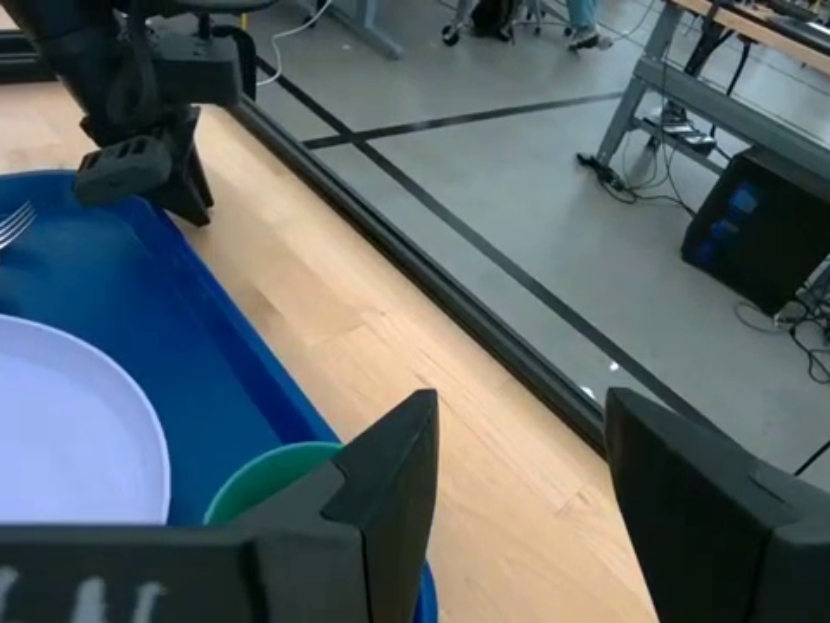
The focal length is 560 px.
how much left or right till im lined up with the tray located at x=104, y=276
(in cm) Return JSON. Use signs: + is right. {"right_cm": -26.5}
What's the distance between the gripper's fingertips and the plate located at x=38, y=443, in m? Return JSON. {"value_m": 0.294}
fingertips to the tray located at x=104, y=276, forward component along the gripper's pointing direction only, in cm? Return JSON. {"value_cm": 27.5}
